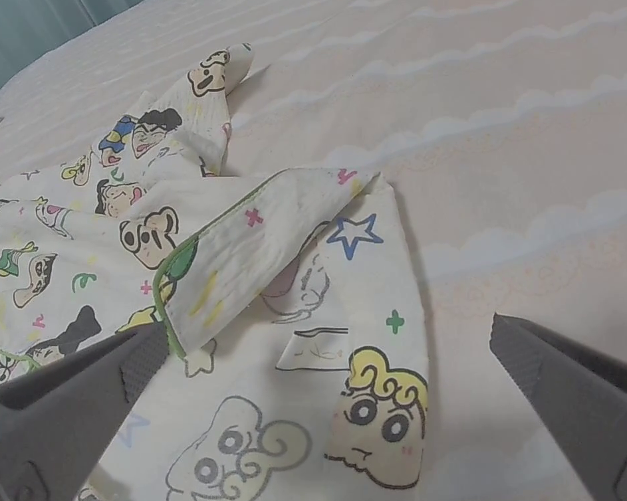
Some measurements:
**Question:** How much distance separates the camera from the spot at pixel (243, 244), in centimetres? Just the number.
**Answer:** 13.7

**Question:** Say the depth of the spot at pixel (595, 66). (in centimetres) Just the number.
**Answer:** 15.9

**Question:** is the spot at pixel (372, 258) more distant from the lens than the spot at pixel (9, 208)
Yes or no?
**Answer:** No.

